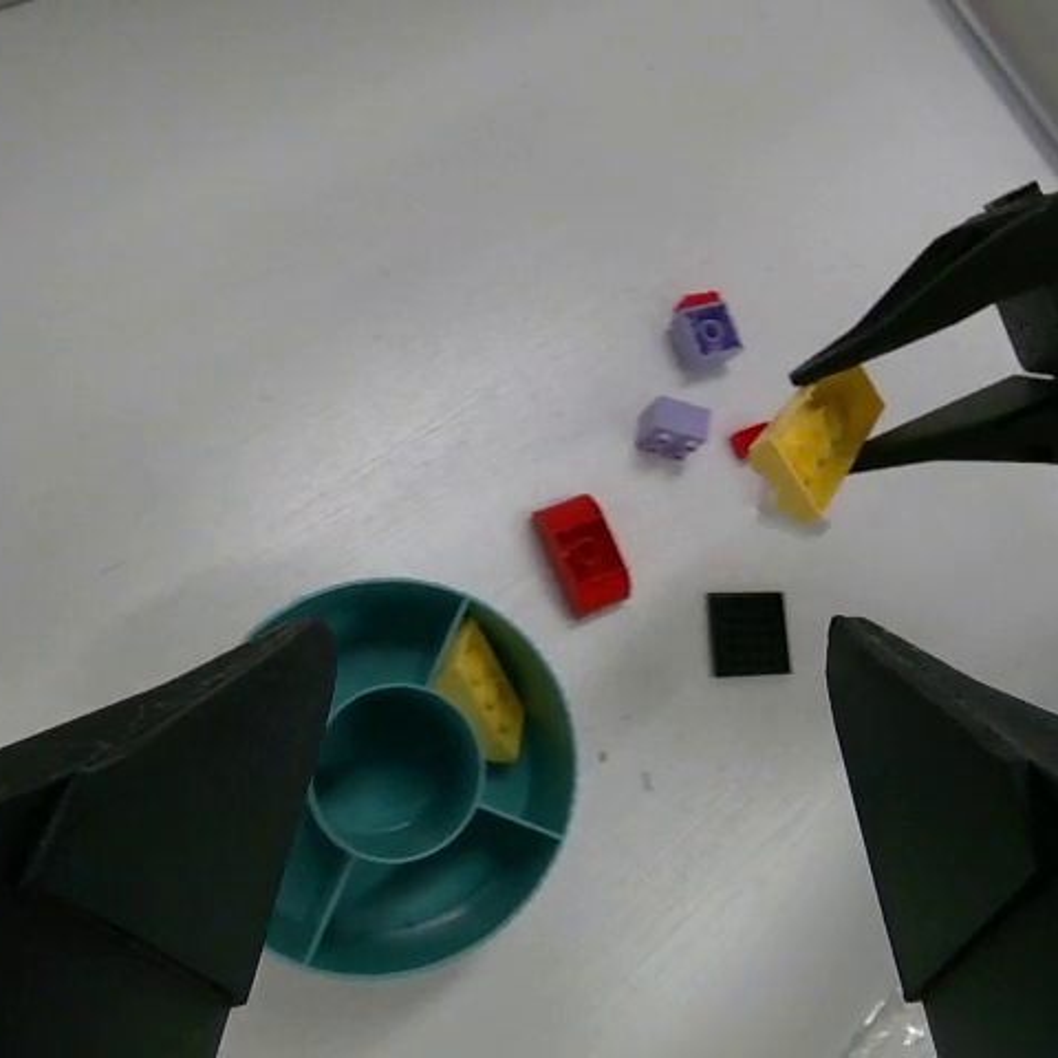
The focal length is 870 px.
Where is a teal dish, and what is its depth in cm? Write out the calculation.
Location: (547, 847)
Opposite edges: (406, 580), (428, 965)
Apparent size = sqrt((428 - 406)^2 + (965 - 580)^2) = 386 px
True size ≈ 14.7 cm
Depth = focal length * true size / apparent size = 870 * 14.7 / 386 = 33.1 cm
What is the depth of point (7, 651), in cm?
37.3
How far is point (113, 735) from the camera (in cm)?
9.2
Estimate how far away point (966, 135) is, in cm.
64.4
